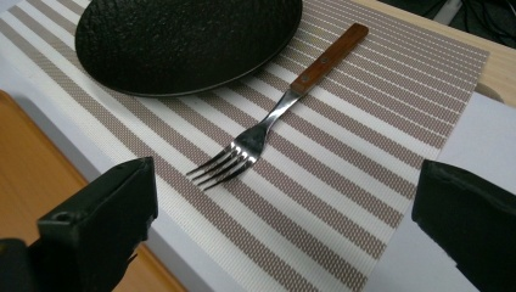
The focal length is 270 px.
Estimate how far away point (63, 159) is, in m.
0.193
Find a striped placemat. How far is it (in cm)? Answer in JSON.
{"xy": [292, 228], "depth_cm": 16.6}
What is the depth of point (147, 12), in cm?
27.0
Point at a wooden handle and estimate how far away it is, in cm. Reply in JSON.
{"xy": [336, 52], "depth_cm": 22.4}
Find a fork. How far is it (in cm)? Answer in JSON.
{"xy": [237, 157], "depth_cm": 19.2}
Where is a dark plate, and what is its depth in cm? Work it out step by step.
Location: (162, 48)
Endpoints: (76, 48), (281, 48)
Size in pixels = 281 - 76 = 205 px
True size ≈ 18.0 cm
Depth = focal length * true size / size in pixels = 270 * 18.0 / 205 = 23.7 cm
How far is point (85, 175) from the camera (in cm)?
19.5
